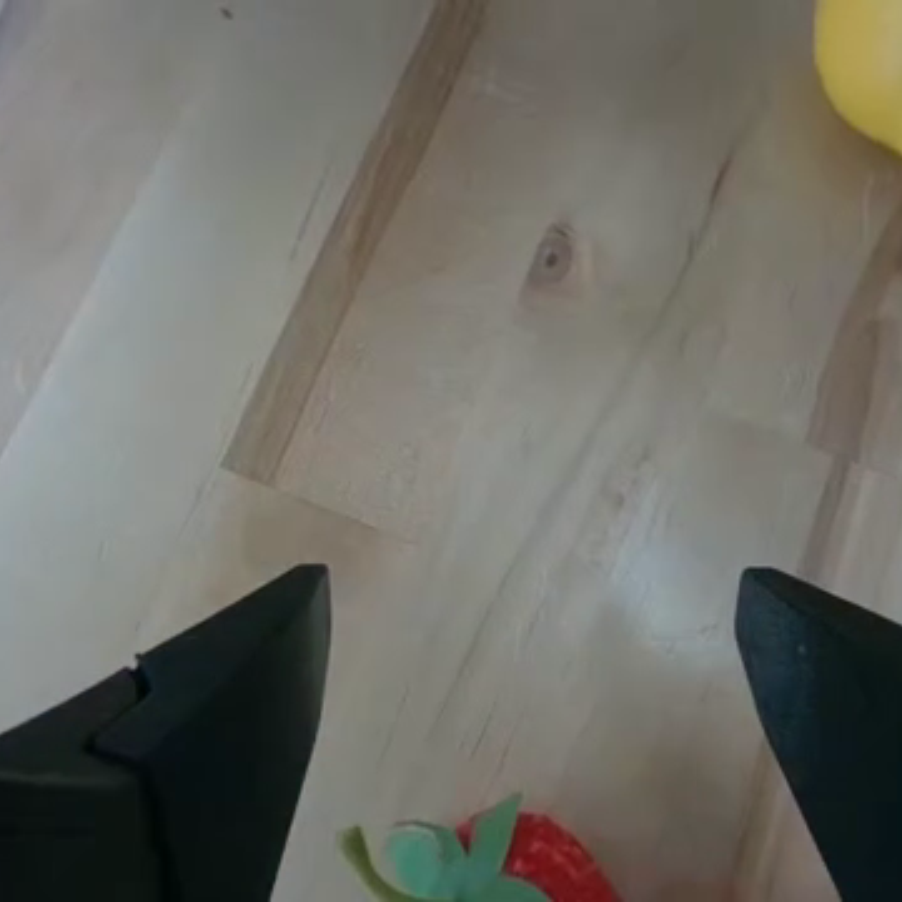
How far does the strawberry near (509, 860) sit from the gripper fingertips?
[A] 2.3 inches [B] 4.3 inches [C] 1.2 inches
=> [A]
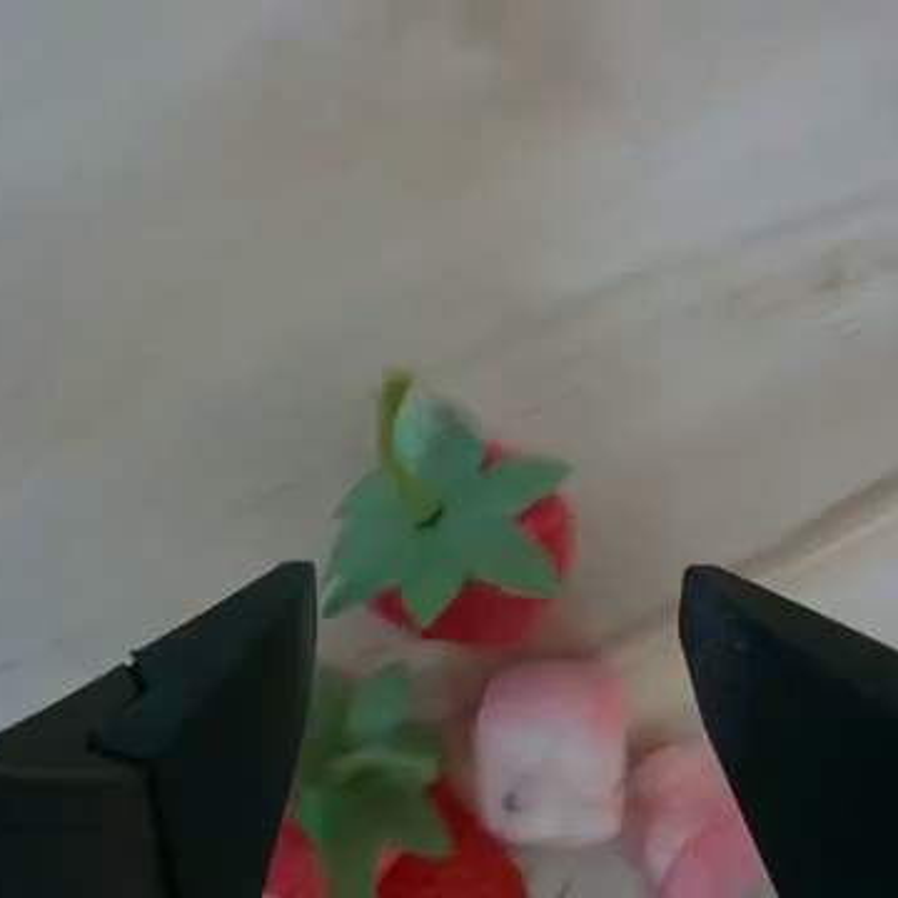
How far does the red toy strawberry near (452, 552) sit from the gripper fingertips?
=> 0.4 inches
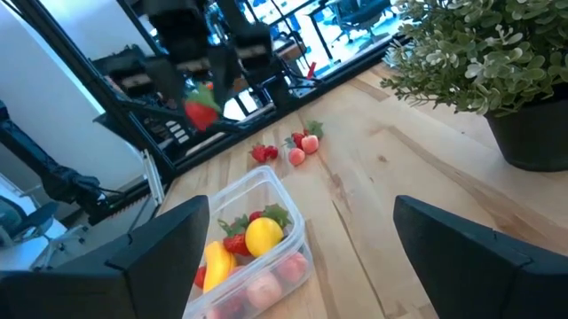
How far does the lemon near (263, 236) sit from the gripper fingertips?
[A] 4.3 inches [B] 17.3 inches [C] 34.6 inches [D] 8.7 inches
=> [D]
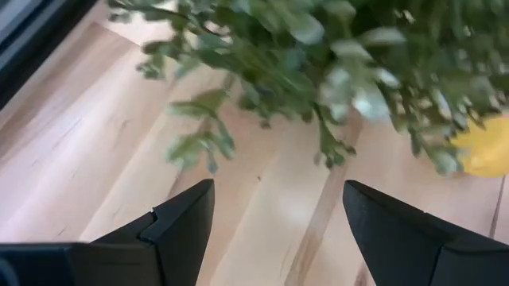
How far does the yellow lemon near (485, 142) sit from the gripper fingertips?
[A] 12.8 inches [B] 6.3 inches
=> [B]
